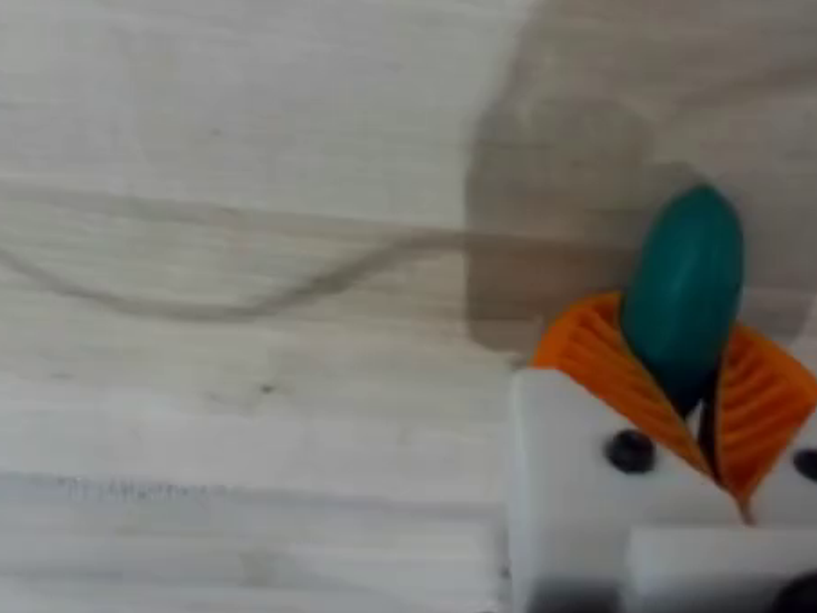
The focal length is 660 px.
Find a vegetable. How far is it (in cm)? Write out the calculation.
Location: (688, 280)
Edges: (631, 278), (737, 314)
Size in pixels = sqrt((737 - 631)^2 + (314 - 278)^2) = 112 px
True size ≈ 3.0 cm
Depth = focal length * true size / size in pixels = 660 * 3.0 / 112 = 17.7 cm
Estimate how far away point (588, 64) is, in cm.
15.3
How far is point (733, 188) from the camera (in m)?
0.175
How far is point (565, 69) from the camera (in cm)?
15.4
